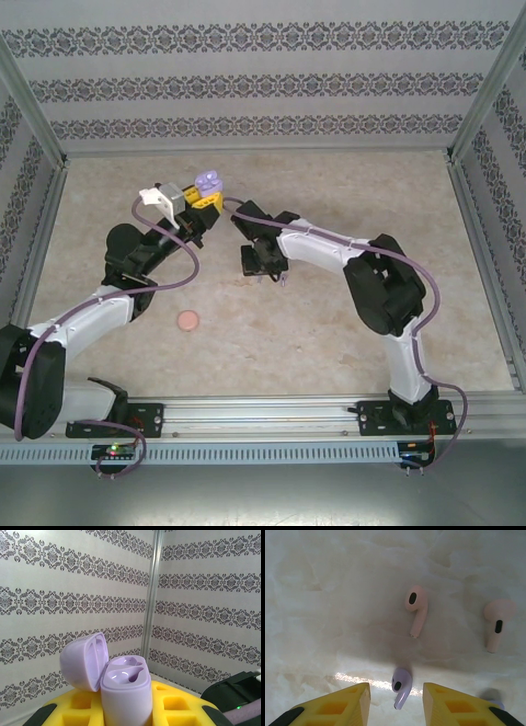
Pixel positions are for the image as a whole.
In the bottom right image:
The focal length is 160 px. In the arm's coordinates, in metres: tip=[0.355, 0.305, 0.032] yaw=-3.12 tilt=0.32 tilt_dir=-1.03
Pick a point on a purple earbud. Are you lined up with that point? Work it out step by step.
Purple earbud: at (401, 686)
Going straight down, the gripper lands at: (398, 684)
Gap right in the image ≈ 0.002 m
Gap up in the image ≈ -0.001 m
Image right, in the arm's axes = (cos(yaw), sin(yaw)) = (cos(-3.12), sin(-3.12)) = (-1.000, -0.022)
Image up, in the arm's axes = (-sin(yaw), cos(yaw)) = (0.022, -1.000)
Move = gap right × image right + gap up × image up = 0.002 × (-1.000, -0.022) + (-0.001) × (0.022, -1.000) = (-0.002, 0.001) m
Goal = tip + move = (0.355, 0.305) + (-0.002, 0.001) = (0.353, 0.306) m
Distance to move = √((-0.002)² + 0.001²) = 0.002 m
Lined up (within 0.02 m)? 0.002 < 0.02, so yes
